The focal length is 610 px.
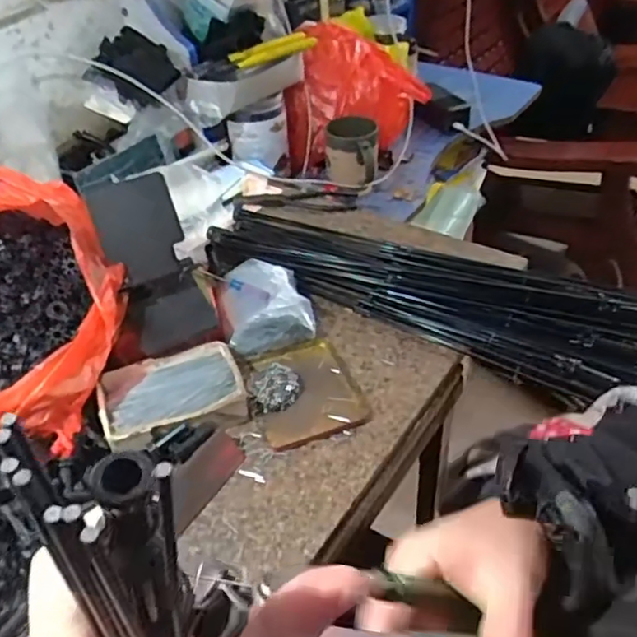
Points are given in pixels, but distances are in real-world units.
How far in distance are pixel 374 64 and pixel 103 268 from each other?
62.0cm

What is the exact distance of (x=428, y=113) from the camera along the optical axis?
1.134m

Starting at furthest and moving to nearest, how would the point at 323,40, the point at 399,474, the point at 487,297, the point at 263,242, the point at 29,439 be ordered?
the point at 323,40
the point at 263,242
the point at 487,297
the point at 399,474
the point at 29,439

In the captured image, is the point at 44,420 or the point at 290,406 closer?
the point at 44,420

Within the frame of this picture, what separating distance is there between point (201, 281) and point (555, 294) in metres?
0.376

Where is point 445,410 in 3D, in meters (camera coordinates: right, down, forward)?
(0.134, 0.096, 0.645)

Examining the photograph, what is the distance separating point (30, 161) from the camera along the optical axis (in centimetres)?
74.9

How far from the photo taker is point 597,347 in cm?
60.0

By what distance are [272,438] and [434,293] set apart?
234 mm

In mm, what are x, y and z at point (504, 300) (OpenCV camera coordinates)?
(193, -18, 637)

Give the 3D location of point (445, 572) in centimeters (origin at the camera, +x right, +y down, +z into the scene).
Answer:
(5.9, 11.9, 28.7)

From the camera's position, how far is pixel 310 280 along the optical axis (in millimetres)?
713

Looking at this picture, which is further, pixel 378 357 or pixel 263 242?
pixel 263 242

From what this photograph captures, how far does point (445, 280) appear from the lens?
66.7 centimetres

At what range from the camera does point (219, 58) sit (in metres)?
0.912

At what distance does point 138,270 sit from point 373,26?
0.793m

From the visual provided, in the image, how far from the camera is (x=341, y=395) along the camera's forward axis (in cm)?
60.1

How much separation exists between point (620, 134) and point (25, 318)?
1.879 metres

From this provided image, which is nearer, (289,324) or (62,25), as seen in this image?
(289,324)

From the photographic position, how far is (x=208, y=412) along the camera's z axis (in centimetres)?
55.6

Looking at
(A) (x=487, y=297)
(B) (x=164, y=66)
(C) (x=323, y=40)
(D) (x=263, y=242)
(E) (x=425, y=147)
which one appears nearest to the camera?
(A) (x=487, y=297)

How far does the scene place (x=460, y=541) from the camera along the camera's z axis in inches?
11.89

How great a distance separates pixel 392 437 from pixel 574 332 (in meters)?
0.214
